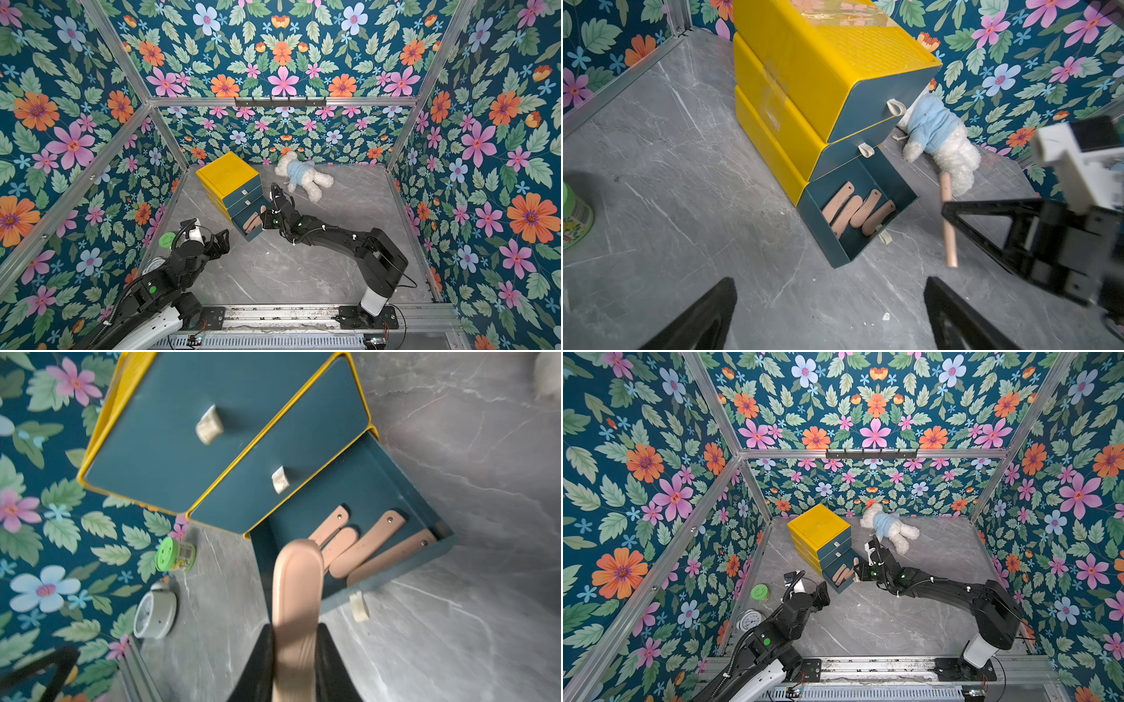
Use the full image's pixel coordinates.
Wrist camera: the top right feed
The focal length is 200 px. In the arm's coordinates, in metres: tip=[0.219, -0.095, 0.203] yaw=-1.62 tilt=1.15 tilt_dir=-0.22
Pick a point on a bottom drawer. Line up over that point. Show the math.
Bottom drawer: pixel (893, 178)
Spot straight below the gripper: (776, 316)
Error right in the picture: about 0.183 m
Error up in the picture: about 0.214 m
Picture right, in the arm's axes = (cos(yaw), sin(yaw)) = (cos(-1.62), sin(-1.62)) = (-0.049, -0.999)
Picture up, in the arm's axes = (-sin(yaw), cos(yaw)) = (0.999, -0.049)
Move = error right * picture right + error up * picture up = 0.183 * (-0.049, -0.999) + 0.214 * (0.999, -0.049) = (0.205, -0.193) m
Goal = tip + move = (0.219, -0.095) + (0.205, -0.193) = (0.424, -0.288) m
Distance to move = sqrt(0.205^2 + (-0.193)^2) = 0.282 m
Lined up already (within 0.02 m)? 0.282 >= 0.02, so no
